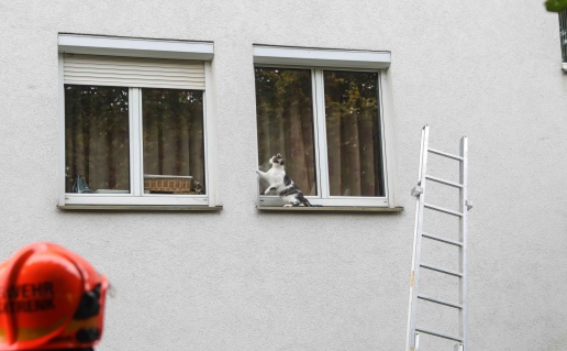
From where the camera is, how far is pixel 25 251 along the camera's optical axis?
2611 millimetres

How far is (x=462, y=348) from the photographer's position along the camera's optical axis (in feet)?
23.0

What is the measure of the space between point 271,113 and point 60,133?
1622mm

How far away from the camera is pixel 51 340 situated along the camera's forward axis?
253 centimetres

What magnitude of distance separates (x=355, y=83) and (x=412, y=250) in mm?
1406

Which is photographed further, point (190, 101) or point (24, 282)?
point (190, 101)

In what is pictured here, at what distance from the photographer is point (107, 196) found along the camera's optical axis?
7.78 meters

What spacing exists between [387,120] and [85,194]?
94.5 inches

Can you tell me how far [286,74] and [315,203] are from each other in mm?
1033

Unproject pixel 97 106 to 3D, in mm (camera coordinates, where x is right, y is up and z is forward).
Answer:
(-1354, 503, 7944)

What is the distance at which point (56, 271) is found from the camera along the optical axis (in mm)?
2555

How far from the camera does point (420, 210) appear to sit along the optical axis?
23.6ft

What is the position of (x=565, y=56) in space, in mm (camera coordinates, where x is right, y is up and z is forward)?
(2339, 985, 9044)

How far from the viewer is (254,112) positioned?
8.09 meters

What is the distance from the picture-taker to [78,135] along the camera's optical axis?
311 inches

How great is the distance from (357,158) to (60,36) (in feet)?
7.98

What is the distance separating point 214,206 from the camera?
25.6 ft

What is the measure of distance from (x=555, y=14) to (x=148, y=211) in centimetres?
376

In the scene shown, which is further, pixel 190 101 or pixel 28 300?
pixel 190 101

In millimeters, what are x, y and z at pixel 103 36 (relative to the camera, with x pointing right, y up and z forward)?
(-1283, 989, 7804)

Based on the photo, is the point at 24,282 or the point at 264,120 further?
the point at 264,120
